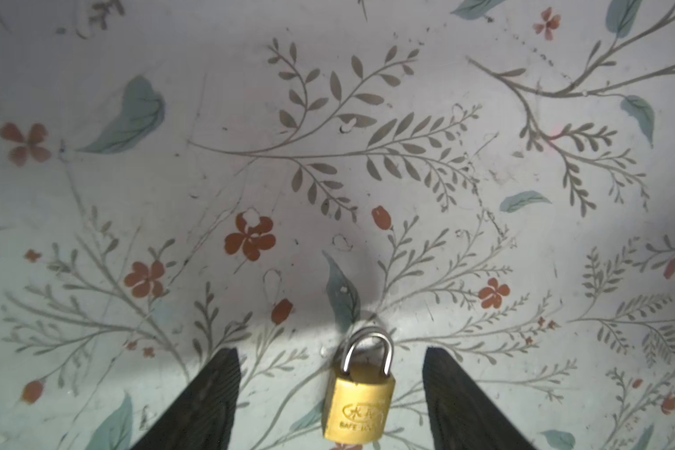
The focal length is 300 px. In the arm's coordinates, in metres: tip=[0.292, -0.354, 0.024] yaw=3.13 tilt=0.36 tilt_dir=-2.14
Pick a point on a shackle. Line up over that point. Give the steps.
Shackle: at (369, 333)
Spot straight below the gripper: (318, 326)
Gap right in the image ≈ 0.020 m
Gap up in the image ≈ -0.004 m
Image right, in the arm's axes = (cos(yaw), sin(yaw)) = (cos(3.13), sin(3.13)) = (-1.000, 0.012)
Image up, in the arm's axes = (-sin(yaw), cos(yaw)) = (-0.012, -1.000)
Move = gap right × image right + gap up × image up = 0.020 × (-1.000, 0.012) + (-0.004) × (-0.012, -1.000) = (-0.020, 0.004) m
Target = tip + move = (0.292, -0.354) + (-0.020, 0.004) = (0.272, -0.350) m
Distance to move = √((-0.020)² + 0.004²) = 0.02040 m
Lined up already (within 0.02 m)? 0.02040 ≥ 0.02, so no
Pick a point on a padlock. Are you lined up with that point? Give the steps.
Padlock: at (361, 395)
Spot straight below the gripper: (318, 326)
Gap right in the image ≈ 0.014 m
Gap up in the image ≈ -0.022 m
Image right, in the arm's axes = (cos(yaw), sin(yaw)) = (cos(3.13), sin(3.13)) = (-1.000, 0.012)
Image up, in the arm's axes = (-sin(yaw), cos(yaw)) = (-0.012, -1.000)
Move = gap right × image right + gap up × image up = 0.014 × (-1.000, 0.012) + (-0.022) × (-0.012, -1.000) = (-0.014, 0.022) m
Target = tip + move = (0.292, -0.354) + (-0.014, 0.022) = (0.278, -0.332) m
Distance to move = √((-0.014)² + 0.022²) = 0.026 m
Lined up (within 0.02 m)? 0.026 ≥ 0.02, so no
